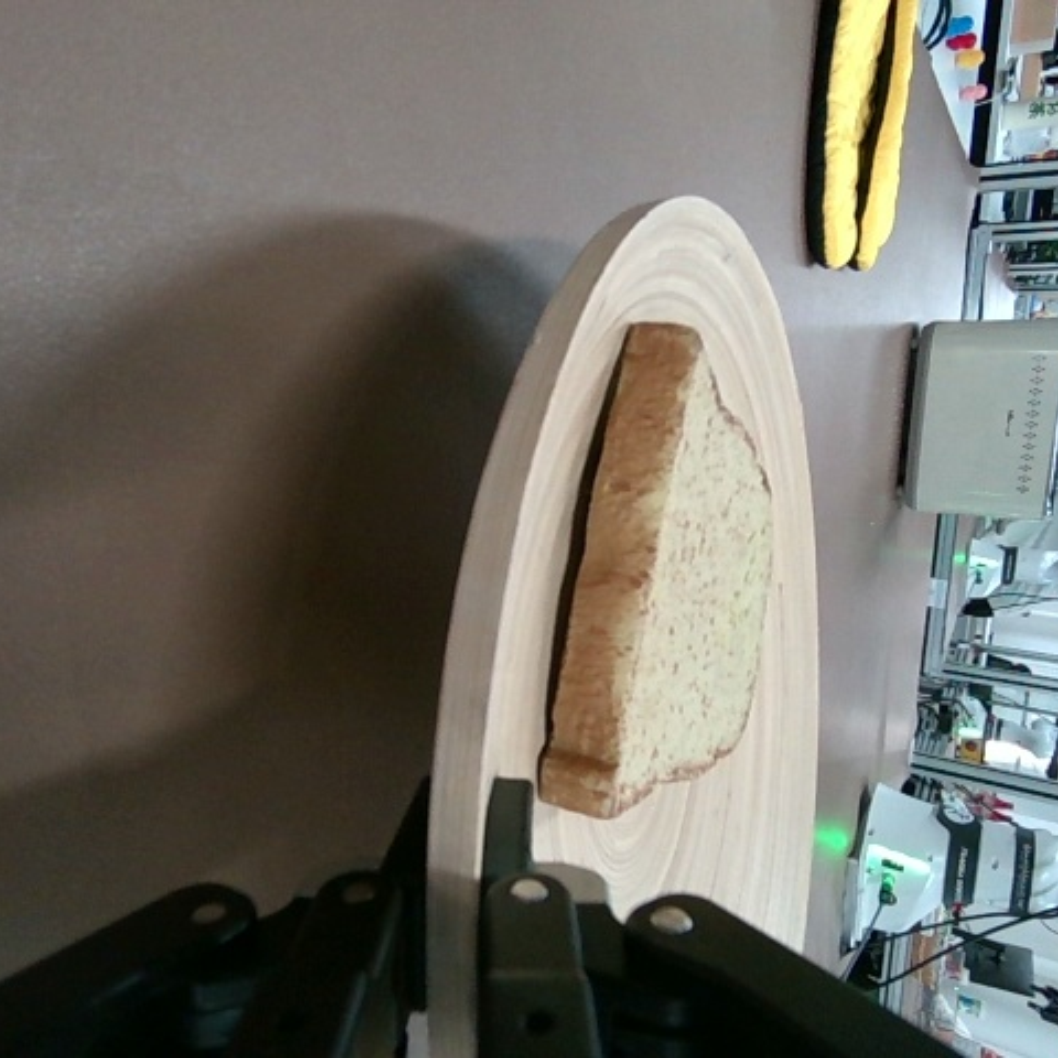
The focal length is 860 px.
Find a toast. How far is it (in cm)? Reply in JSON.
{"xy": [679, 594], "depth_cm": 21.8}
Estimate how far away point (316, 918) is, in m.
0.112
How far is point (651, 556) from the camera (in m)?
0.198
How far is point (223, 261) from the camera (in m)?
0.169
